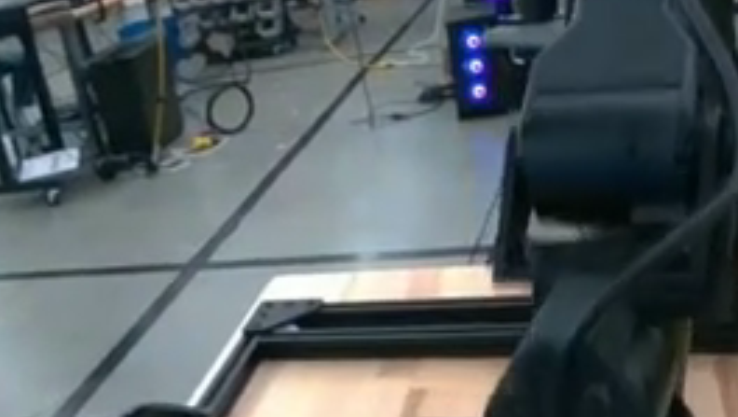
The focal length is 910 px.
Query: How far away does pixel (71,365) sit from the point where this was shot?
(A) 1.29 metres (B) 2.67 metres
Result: (B)
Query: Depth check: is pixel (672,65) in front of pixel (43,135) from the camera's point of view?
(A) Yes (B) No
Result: (A)
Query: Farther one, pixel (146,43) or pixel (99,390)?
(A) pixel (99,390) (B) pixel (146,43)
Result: (B)
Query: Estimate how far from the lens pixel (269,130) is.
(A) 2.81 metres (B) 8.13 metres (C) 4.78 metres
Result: (C)
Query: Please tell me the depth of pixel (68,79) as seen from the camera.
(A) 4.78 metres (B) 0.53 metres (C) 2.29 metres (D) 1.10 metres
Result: (A)
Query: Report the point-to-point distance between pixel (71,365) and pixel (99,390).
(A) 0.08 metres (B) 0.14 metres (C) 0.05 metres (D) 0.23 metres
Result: (D)
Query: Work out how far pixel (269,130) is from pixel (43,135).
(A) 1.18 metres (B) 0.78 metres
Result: (A)
